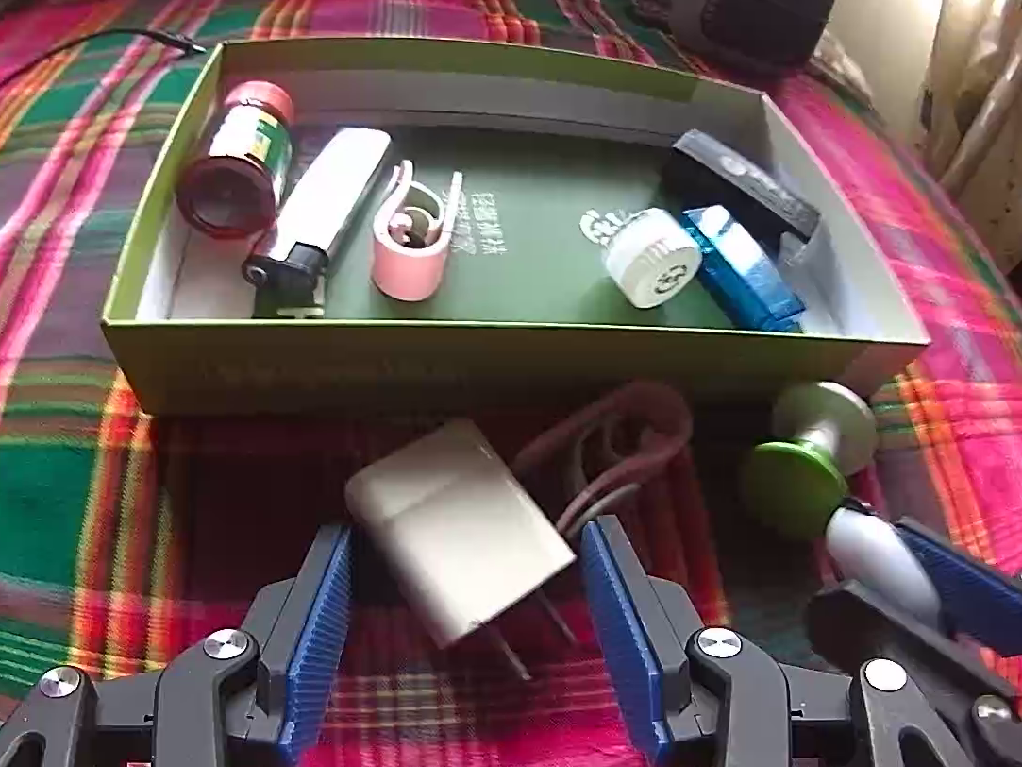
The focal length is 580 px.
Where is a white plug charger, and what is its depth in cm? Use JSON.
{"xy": [459, 534], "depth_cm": 11.3}
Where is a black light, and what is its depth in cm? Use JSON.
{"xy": [742, 184], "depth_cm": 19.6}
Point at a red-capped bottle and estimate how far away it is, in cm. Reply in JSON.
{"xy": [242, 165], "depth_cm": 14.9}
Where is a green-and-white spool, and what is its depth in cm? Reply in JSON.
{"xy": [808, 468], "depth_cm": 12.3}
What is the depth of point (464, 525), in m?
0.114
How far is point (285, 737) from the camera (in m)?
0.065
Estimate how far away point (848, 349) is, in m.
0.146
